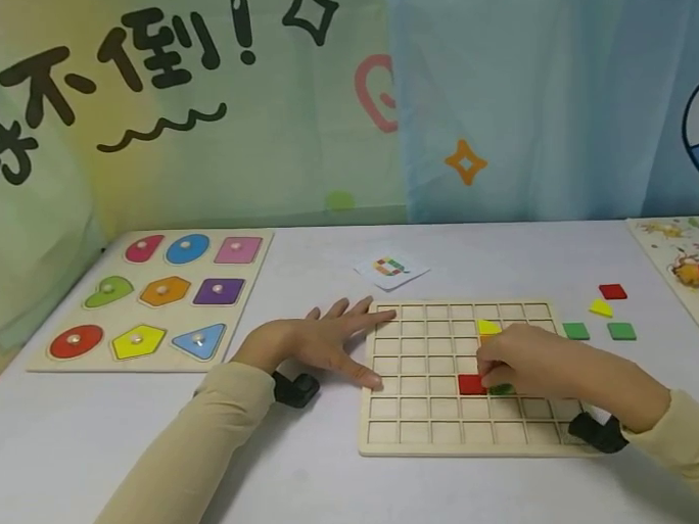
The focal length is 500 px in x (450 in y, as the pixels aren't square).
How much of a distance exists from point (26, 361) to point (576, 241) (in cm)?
70.2

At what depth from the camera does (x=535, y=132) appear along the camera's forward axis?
2.154 feet

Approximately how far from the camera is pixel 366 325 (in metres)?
0.58

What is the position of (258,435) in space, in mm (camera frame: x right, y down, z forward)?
(-85, 182, 475)

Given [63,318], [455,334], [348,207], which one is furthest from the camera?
[348,207]

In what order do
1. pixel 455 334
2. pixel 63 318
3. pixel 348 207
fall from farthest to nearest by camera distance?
pixel 348 207
pixel 63 318
pixel 455 334

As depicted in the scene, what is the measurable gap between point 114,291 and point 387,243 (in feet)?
1.21

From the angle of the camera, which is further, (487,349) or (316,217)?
(316,217)

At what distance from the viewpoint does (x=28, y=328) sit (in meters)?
0.62

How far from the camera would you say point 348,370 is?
51.0 cm

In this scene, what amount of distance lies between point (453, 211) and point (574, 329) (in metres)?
0.30

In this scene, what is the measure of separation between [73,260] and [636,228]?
2.517 feet

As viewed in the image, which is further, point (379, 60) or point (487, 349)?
point (379, 60)

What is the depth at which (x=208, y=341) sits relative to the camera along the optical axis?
1.919ft

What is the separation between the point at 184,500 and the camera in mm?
377

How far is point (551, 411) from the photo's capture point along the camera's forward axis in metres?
0.46

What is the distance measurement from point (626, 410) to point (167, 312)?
0.51m

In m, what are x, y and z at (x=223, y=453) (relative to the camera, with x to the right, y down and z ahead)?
(-0.102, 0.174, 0.412)

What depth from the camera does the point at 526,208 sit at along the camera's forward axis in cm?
74.0

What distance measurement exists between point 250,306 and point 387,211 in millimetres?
284

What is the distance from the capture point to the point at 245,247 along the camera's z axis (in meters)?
0.73

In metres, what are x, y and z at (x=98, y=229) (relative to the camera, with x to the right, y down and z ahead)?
(-0.359, -0.051, 0.750)
